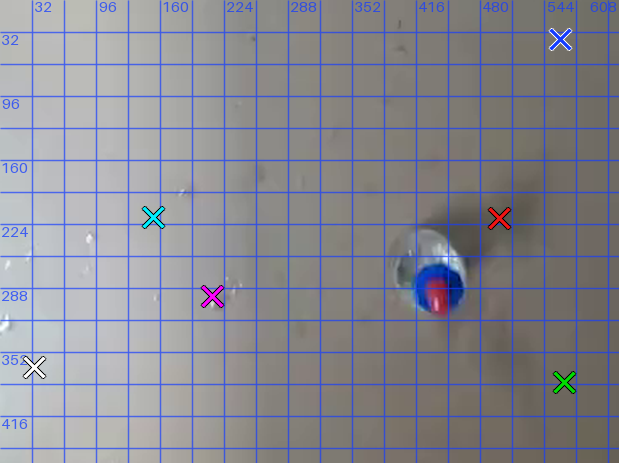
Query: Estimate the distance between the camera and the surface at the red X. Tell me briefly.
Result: 555 millimetres or so.
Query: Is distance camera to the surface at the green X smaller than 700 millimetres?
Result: yes
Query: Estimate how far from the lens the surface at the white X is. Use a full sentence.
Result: The surface at the white X sits about 587 millimetres away.
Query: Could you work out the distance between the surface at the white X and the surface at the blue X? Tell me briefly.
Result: My estimate is 532 millimetres.
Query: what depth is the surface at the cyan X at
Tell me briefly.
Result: 560 millimetres.
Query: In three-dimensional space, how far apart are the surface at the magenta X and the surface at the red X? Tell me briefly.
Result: They're about 255 millimetres apart.
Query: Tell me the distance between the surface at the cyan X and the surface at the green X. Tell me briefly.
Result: Around 390 millimetres.
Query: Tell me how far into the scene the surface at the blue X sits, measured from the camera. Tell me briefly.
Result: Looks like 528 millimetres.
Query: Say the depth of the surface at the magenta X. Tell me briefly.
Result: The depth is 572 millimetres.
